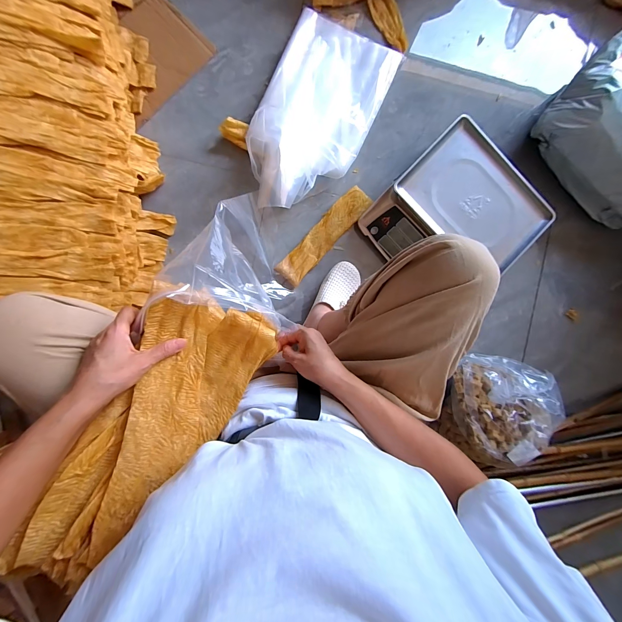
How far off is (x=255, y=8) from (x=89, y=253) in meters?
0.708

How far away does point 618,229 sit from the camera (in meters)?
0.761

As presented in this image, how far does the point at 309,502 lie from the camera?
21.2 cm

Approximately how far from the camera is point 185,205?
712mm

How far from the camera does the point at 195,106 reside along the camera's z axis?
0.695 m

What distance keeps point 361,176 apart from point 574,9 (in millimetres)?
763

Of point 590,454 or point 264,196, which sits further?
point 590,454

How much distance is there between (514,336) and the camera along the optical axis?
777 mm

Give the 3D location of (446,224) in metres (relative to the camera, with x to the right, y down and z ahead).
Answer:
(0.314, -0.200, 0.655)

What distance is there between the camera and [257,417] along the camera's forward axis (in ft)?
1.216

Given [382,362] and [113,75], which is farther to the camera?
[113,75]

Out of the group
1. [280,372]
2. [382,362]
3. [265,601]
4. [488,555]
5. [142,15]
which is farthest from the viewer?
[142,15]

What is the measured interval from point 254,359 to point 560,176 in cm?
90.0

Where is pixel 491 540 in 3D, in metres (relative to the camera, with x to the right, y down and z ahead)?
(0.159, 0.202, 0.250)

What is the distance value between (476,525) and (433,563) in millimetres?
117

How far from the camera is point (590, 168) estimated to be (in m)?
0.685

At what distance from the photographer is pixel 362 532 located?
19.5 centimetres

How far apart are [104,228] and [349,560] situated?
2.248 ft

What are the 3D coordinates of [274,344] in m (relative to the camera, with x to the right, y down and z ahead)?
(-0.055, 0.051, 0.434)

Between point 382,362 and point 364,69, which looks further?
point 364,69

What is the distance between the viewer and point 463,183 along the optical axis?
666 mm

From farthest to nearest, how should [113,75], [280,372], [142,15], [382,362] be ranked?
[142,15] → [113,75] → [280,372] → [382,362]

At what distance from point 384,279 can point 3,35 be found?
74.4 centimetres
